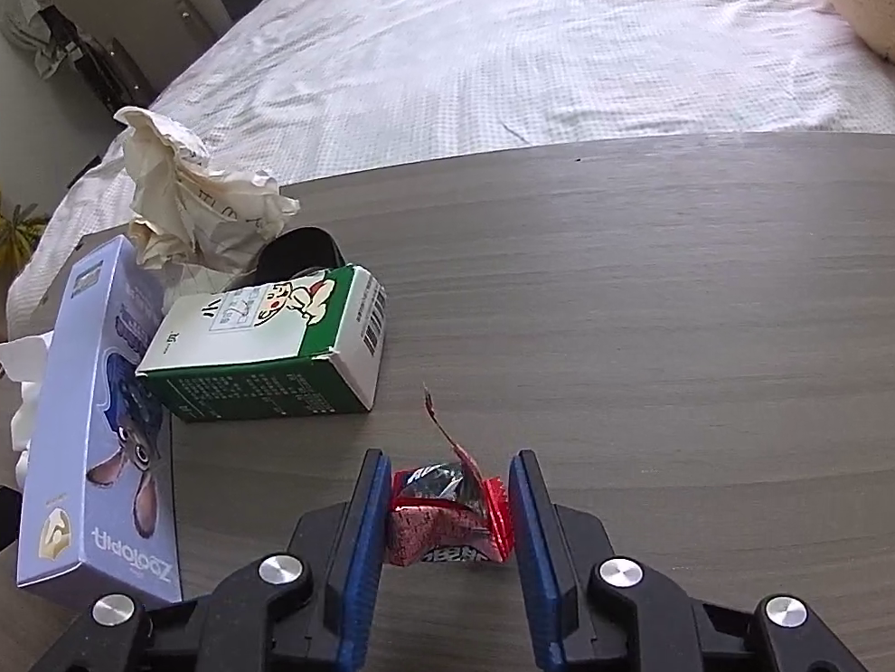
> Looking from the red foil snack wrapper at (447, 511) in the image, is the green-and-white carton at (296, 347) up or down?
up
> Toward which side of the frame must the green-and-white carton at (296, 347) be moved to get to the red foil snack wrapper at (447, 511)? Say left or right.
right
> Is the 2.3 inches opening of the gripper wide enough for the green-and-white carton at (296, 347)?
yes
